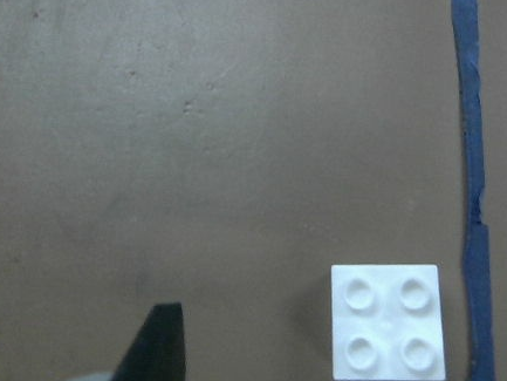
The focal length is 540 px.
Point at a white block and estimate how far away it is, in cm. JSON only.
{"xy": [388, 335], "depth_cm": 15.6}
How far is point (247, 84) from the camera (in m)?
0.20
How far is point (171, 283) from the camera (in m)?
0.18
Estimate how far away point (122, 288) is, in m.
0.18
